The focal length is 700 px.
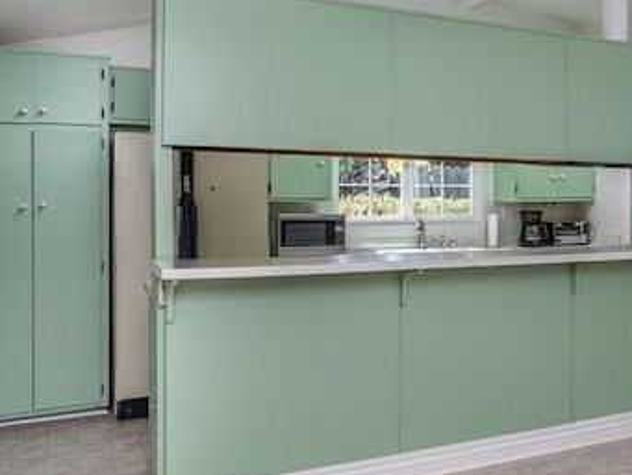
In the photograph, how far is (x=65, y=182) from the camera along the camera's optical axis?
4.27m

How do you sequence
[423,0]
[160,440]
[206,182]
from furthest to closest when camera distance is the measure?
[423,0]
[206,182]
[160,440]

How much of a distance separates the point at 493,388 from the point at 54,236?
2629 millimetres

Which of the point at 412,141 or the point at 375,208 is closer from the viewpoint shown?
the point at 412,141

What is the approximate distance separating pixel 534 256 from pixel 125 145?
2456 millimetres

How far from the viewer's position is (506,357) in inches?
137

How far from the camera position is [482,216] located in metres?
6.01

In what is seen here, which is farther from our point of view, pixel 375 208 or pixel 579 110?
pixel 375 208

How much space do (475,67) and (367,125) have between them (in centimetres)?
66

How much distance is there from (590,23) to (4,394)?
17.4 feet

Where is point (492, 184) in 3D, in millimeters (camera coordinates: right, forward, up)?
(1521, 5933, 455)

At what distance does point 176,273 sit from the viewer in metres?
2.65

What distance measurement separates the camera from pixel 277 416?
304 centimetres

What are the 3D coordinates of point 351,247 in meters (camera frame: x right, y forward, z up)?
(0.29, 5.58, -0.08)

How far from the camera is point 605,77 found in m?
3.69

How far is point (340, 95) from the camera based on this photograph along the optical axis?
3116mm

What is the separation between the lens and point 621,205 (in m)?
4.00

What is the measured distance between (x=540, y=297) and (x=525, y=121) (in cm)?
91

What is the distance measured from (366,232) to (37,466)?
116 inches

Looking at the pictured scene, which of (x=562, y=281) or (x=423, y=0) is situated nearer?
(x=562, y=281)

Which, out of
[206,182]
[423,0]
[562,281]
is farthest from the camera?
[423,0]

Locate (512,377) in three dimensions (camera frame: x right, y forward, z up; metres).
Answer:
(0.98, 3.48, -0.69)

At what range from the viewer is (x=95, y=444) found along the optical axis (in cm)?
391
